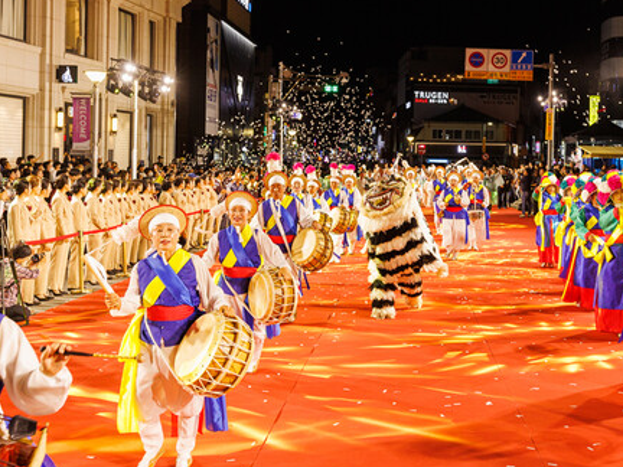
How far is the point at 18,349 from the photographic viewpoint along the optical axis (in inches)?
130

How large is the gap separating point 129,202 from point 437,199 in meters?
7.44

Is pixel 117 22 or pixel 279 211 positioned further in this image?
pixel 117 22

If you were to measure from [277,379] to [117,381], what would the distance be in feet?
4.67

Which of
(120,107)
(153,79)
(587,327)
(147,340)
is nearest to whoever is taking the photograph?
(147,340)

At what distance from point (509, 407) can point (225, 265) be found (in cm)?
280

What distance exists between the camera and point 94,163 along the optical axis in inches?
678

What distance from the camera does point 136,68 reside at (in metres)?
21.0

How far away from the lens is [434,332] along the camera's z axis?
1019 cm

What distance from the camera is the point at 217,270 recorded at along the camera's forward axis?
19.5 ft

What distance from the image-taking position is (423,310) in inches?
458

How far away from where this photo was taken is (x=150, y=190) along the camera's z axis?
55.2 feet

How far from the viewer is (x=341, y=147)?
59.1 meters

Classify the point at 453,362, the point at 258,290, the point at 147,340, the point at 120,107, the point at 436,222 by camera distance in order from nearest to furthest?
1. the point at 147,340
2. the point at 258,290
3. the point at 453,362
4. the point at 436,222
5. the point at 120,107

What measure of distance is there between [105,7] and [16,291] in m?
19.2

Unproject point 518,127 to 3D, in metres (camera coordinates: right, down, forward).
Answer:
(17.61, -9.00, 69.83)

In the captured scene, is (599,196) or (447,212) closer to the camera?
(599,196)

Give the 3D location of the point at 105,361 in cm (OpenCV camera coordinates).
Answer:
(-196, 122, 853)

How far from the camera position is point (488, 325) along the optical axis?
34.9 feet

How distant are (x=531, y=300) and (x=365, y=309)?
2676 millimetres

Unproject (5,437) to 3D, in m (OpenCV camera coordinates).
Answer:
(-1.03, 0.69, 3.06)

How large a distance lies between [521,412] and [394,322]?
4027mm

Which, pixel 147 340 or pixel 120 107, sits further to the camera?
pixel 120 107
